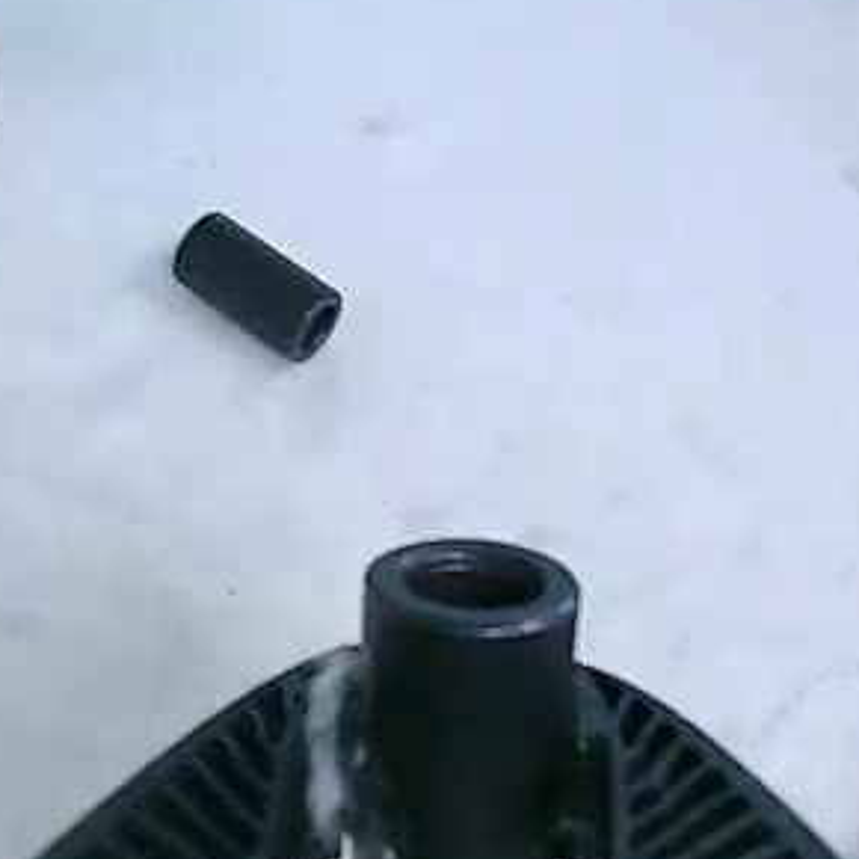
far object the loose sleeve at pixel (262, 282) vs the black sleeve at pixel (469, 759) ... loose sleeve
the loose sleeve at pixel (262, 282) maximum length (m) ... 0.04
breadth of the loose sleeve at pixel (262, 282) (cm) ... 2
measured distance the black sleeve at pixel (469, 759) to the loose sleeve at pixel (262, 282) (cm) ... 18
